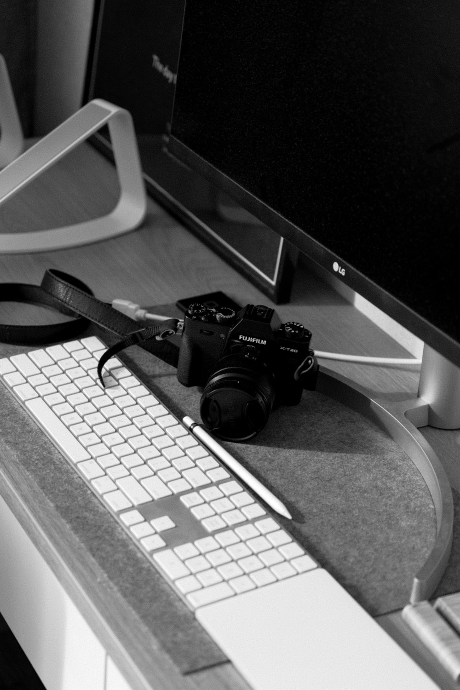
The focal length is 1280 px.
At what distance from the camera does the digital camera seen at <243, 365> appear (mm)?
1031 mm
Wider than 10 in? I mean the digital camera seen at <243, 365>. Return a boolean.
false
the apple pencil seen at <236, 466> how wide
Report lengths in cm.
0.8 cm
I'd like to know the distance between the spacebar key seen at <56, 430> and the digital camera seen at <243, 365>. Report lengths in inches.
6.2 in
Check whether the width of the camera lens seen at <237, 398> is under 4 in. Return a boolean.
true
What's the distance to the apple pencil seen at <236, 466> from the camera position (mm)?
991 mm
